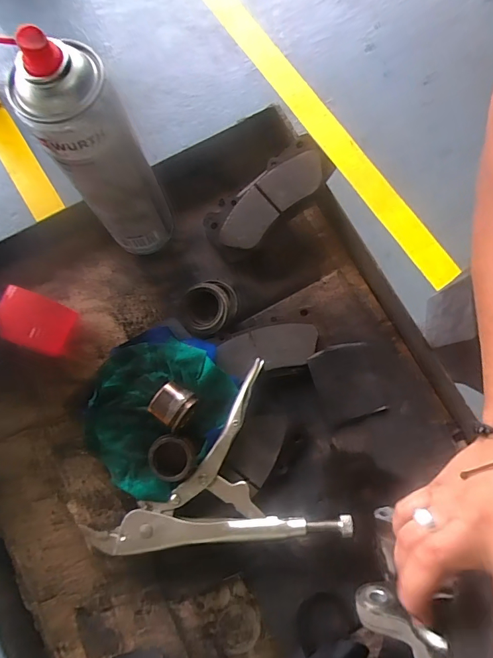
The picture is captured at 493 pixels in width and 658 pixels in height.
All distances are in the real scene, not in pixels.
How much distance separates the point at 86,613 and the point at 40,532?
0.281 ft

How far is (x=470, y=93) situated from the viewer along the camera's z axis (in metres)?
1.382

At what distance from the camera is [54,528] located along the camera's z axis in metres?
0.392

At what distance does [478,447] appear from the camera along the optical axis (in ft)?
0.989

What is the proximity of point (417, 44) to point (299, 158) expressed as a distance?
137.6cm

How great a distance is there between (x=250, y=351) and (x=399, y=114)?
1.336 metres

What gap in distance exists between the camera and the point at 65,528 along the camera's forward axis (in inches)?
15.45

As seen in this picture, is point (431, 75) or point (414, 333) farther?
point (431, 75)

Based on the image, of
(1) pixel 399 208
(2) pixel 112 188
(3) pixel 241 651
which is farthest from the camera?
(1) pixel 399 208

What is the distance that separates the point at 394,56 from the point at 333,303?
136.9 centimetres

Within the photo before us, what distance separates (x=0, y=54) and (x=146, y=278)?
5.513 ft

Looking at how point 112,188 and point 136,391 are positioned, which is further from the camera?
point 136,391

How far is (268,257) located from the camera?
428mm

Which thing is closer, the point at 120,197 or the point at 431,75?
the point at 120,197

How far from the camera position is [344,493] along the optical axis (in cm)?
39.0

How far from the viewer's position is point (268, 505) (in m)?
0.384

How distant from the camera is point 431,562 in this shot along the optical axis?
23.9 centimetres

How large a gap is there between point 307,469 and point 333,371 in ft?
0.326

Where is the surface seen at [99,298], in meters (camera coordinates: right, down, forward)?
(-0.156, -0.033, 0.432)

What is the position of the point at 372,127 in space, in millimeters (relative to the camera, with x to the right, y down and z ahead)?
(422, -678, 1370)

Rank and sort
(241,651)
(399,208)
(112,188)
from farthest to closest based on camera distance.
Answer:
(399,208) > (241,651) > (112,188)

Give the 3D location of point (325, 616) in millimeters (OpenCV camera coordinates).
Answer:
(71, 259, 367)

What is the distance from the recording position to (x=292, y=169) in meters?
0.411
